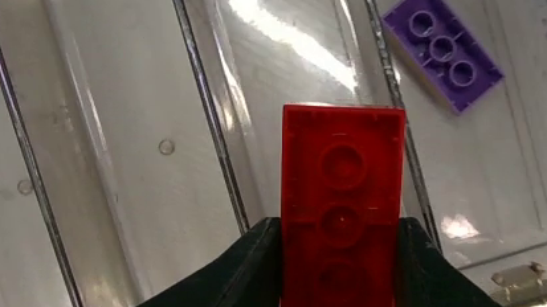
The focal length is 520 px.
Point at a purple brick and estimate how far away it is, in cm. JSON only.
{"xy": [452, 64], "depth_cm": 26.4}
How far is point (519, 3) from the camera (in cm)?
28.2
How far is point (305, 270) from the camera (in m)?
0.137
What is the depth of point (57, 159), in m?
0.237
